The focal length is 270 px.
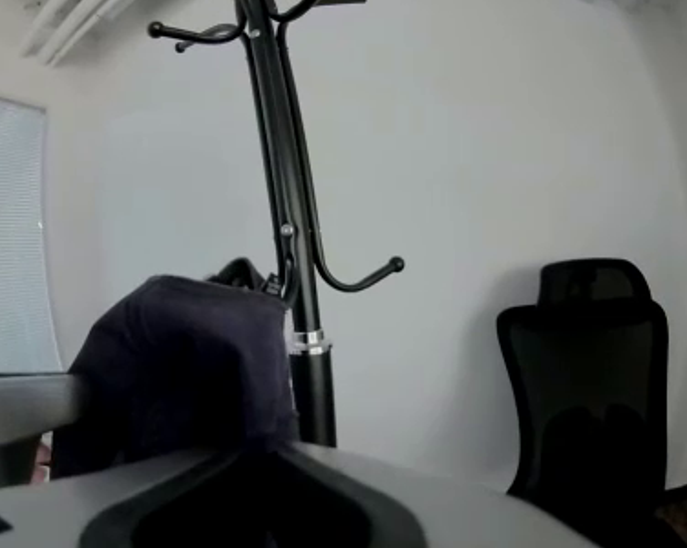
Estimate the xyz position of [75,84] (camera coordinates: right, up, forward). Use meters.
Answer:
(-1.706, 1.437, 1.143)

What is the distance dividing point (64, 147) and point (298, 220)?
1.98 m

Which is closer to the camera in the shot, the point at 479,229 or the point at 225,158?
the point at 479,229

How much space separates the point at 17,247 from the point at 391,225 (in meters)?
1.85

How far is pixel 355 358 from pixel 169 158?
118.5 cm

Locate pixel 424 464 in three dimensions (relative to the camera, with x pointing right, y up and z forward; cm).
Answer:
(32.8, -65.9, 88.2)

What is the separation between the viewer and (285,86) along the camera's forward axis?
0.951ft

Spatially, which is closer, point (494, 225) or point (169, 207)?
point (494, 225)

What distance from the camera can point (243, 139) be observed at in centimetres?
99.6

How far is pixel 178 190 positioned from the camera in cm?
105.1

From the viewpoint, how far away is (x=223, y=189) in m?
1.01

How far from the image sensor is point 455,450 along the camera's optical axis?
86.1cm

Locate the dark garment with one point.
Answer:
(185,360)

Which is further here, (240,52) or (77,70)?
(77,70)

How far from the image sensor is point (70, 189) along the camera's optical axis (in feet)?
3.64

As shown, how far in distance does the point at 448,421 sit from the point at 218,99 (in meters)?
1.52

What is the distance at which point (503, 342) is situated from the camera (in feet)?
2.49

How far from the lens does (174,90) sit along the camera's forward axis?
1.06 metres
